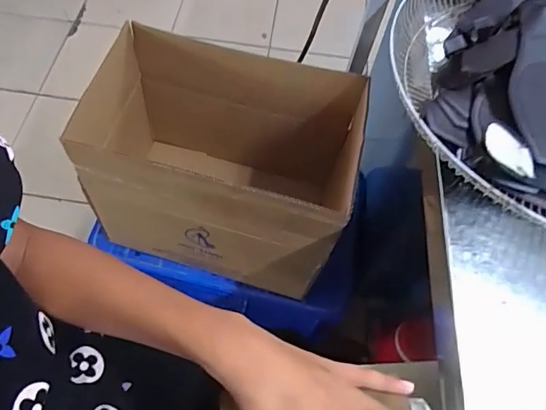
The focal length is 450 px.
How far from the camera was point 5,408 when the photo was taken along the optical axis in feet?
1.01

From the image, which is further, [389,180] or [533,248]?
[389,180]

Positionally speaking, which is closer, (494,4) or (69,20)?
(494,4)

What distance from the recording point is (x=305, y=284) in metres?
0.88

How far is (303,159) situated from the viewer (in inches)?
40.20

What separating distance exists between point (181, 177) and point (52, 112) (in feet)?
3.74

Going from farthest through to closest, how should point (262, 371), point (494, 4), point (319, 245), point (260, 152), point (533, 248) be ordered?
1. point (260, 152)
2. point (319, 245)
3. point (494, 4)
4. point (533, 248)
5. point (262, 371)

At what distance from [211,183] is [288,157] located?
15.72 inches

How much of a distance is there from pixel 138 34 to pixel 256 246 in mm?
446

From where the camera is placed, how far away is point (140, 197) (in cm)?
73.6

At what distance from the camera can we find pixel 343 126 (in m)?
0.90

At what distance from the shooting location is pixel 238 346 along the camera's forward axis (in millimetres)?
341

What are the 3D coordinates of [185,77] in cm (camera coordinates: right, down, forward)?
(-17.5, -25.5, 87.7)

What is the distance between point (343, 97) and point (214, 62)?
0.24 m

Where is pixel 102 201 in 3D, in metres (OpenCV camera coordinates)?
(-0.307, -0.006, 0.781)

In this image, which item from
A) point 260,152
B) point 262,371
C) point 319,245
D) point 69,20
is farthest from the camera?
point 69,20

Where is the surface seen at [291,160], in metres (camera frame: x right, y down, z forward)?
(0.041, -0.102, 1.034)

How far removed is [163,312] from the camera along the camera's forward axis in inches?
14.09

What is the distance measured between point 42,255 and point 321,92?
0.58 metres

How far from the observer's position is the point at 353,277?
3.620 feet

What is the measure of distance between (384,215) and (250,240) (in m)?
0.43

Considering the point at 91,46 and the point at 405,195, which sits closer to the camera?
the point at 405,195

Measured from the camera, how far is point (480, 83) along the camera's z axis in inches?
20.92
